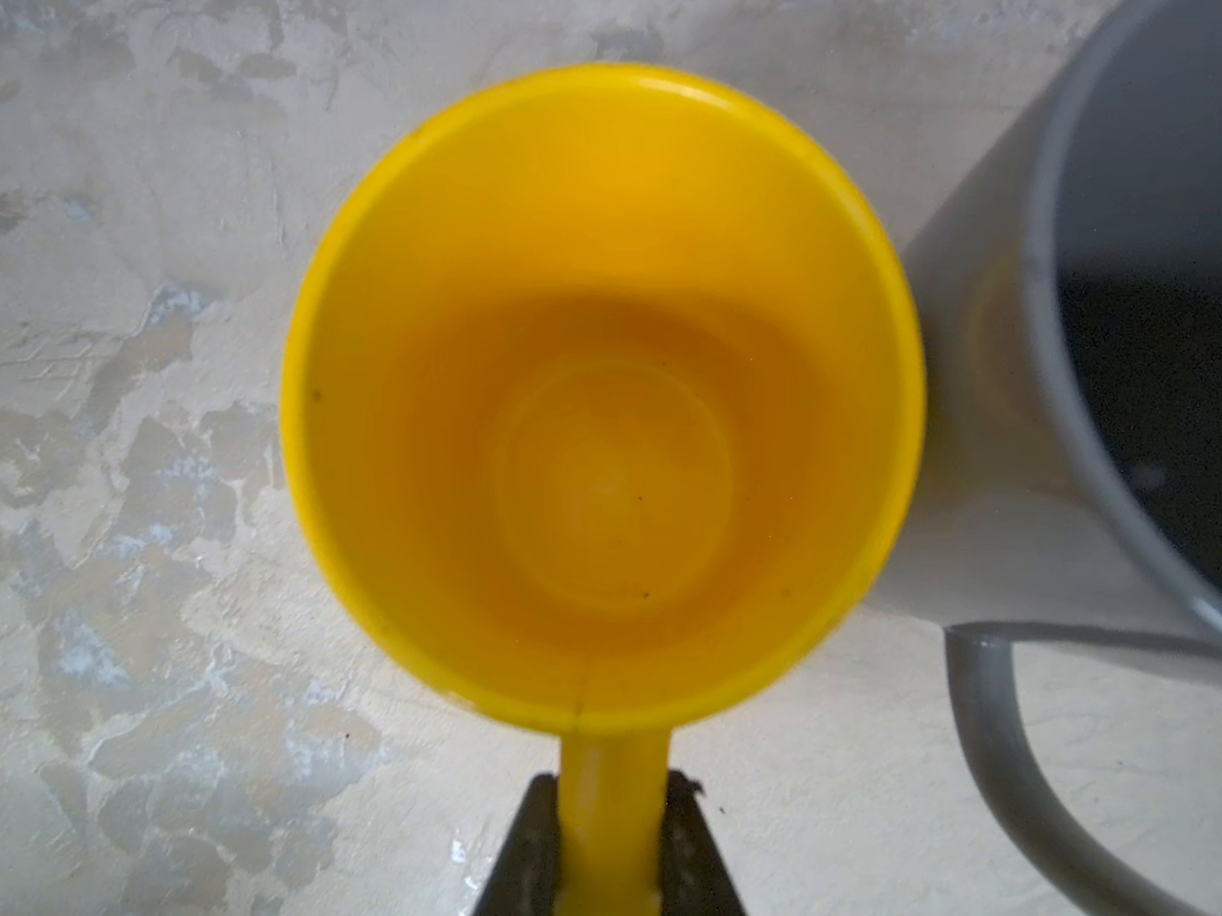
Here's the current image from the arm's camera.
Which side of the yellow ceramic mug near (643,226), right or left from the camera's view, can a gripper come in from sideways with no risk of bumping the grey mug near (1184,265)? left
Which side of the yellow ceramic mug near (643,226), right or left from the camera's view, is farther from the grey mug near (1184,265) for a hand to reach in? left
